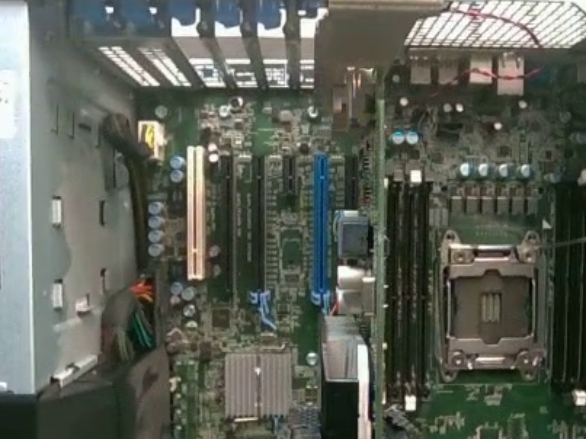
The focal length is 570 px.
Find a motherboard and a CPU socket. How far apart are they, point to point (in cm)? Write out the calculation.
Motherboard: at (486, 183), depth: about 38.5 cm
CPU socket: at (489, 294), depth: about 38.7 cm
Gap in the image plane: about 7.5 cm
Depth gap = 38.7 - 38.5 = 0.2 cm
Distance = sqrt(gap in the image plane^2 + depth gap^2) = sqrt(7.5^2 + 0.2^2) = 7.5 cm
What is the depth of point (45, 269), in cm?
25.0
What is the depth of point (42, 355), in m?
0.246
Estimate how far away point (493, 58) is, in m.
0.355
